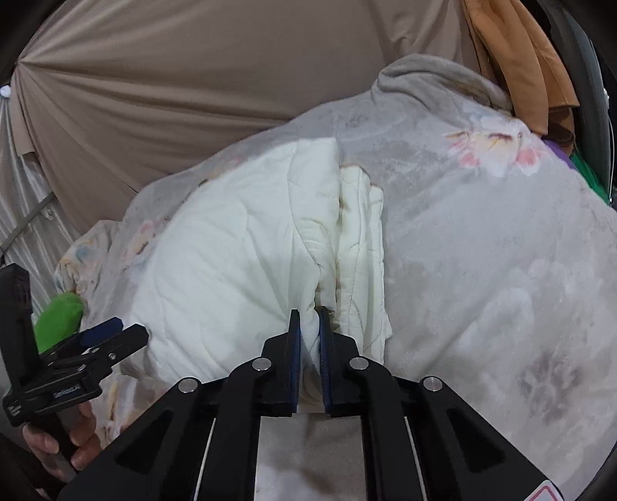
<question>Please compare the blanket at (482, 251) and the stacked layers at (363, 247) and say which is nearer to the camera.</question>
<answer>the stacked layers</answer>
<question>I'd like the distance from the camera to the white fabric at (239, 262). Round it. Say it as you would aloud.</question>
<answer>fifteen centimetres</answer>
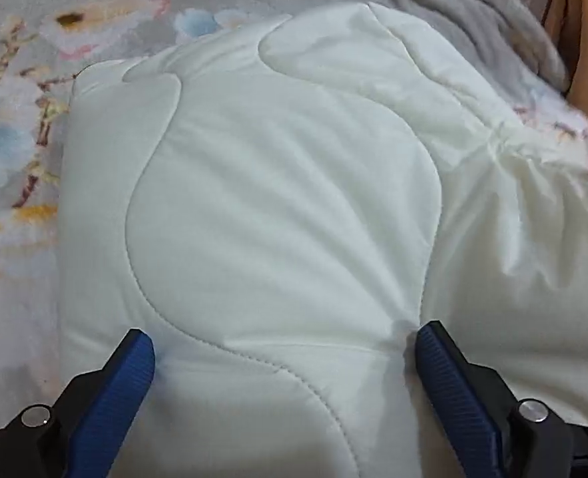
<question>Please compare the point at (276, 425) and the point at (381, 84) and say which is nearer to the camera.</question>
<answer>the point at (276, 425)</answer>
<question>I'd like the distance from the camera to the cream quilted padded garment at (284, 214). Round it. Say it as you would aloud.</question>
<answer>thirteen centimetres</answer>
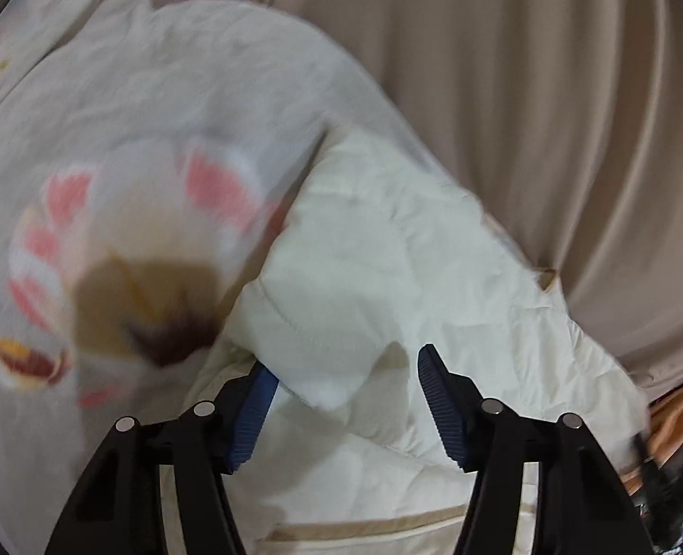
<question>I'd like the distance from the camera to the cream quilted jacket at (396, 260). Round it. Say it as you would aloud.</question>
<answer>nineteen centimetres</answer>
